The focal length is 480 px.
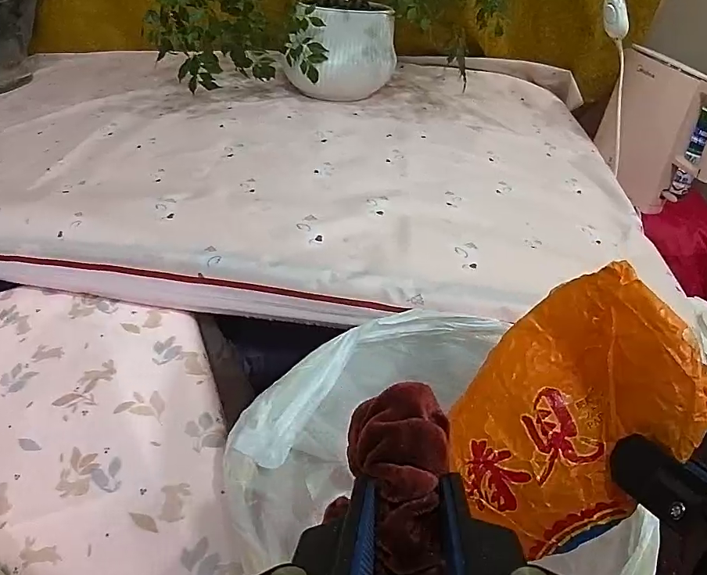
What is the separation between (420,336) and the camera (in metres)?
0.33

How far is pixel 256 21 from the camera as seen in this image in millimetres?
560

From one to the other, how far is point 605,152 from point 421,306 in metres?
0.48

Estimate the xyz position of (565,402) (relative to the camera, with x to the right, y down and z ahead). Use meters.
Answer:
(0.078, 0.041, 0.162)

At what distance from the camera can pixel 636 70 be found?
553 millimetres

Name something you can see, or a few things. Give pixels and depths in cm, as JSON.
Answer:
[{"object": "white-lined trash bin", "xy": [286, 401], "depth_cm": 27.3}, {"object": "pink floral table", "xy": [77, 447], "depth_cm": 25.0}, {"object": "orange bag", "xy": [576, 409], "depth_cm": 15.8}, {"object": "potted plant", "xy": [337, 48], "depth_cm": 58.2}, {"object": "dark red velvet scrunchie", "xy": [401, 436], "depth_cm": 11.0}]

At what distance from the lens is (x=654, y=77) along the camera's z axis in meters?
0.54

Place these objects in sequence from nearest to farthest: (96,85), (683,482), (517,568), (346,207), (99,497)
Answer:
(517,568) → (683,482) → (99,497) → (346,207) → (96,85)

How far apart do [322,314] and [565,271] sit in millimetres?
202

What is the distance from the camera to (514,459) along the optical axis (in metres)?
0.17

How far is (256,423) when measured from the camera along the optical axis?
0.26 meters

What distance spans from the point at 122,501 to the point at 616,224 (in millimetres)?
515

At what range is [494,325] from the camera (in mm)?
322

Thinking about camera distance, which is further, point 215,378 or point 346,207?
point 346,207

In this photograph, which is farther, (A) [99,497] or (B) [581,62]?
(B) [581,62]

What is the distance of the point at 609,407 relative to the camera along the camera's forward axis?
0.15 meters

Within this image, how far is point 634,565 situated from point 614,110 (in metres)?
0.63

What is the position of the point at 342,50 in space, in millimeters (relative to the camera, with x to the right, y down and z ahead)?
(-21, -315, 585)
